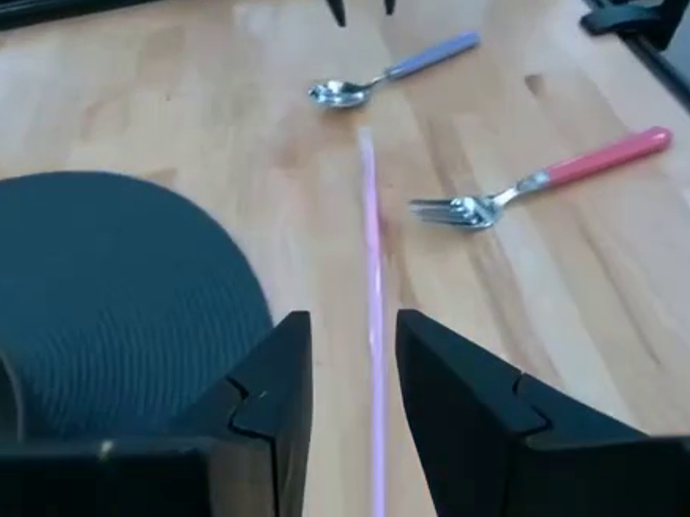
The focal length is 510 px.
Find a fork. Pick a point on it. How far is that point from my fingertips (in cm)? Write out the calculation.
Where the fingertips would meet: pixel (349, 328), depth ≈ 11.0 cm
Fork: pixel (471, 212), depth ≈ 32.6 cm
Forward = object depth - fingertip depth = 32.6 - 11.0 = 21.6 cm
Right of the fingertips ≈ 9.8 cm
Down from the fingertips ≈ -3.6 cm
Distance = sqrt(forward^2 + right^2 + down^2) = sqrt(21.6^2 + 9.8^2 + (-3.6)^2) = 24.0 cm
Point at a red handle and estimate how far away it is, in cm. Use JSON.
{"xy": [652, 139], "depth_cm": 33.9}
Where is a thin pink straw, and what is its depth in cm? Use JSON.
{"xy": [377, 320], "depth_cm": 29.4}
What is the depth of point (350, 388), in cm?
27.1
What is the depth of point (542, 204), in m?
0.33
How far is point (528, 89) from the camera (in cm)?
39.8
